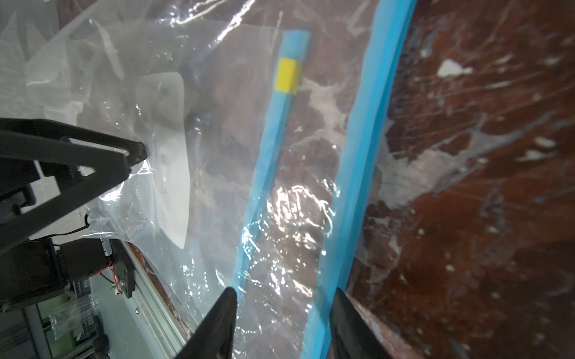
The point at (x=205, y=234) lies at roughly 17.6 centimeters from the camera.
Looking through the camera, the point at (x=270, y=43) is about 10.7 centimeters away.
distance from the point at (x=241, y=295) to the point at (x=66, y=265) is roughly 35.3 centimeters
